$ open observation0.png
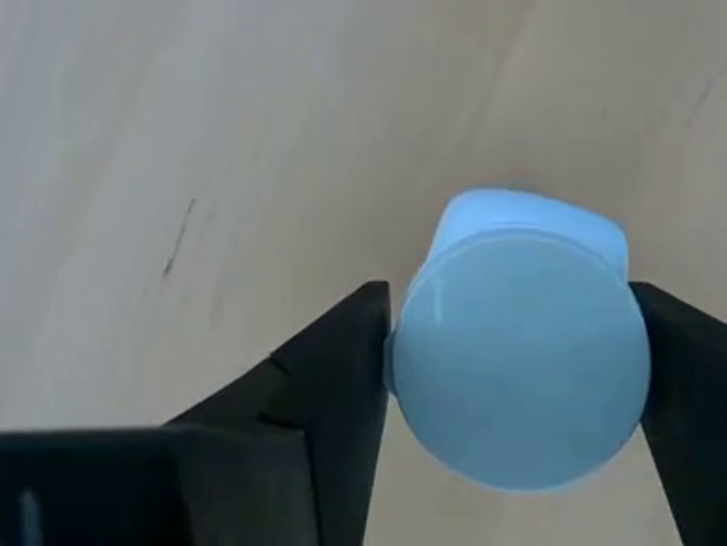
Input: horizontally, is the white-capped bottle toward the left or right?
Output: right
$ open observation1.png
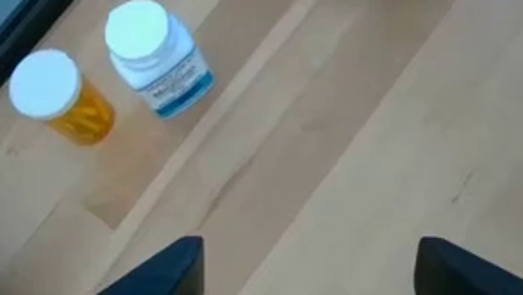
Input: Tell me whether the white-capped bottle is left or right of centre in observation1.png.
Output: left
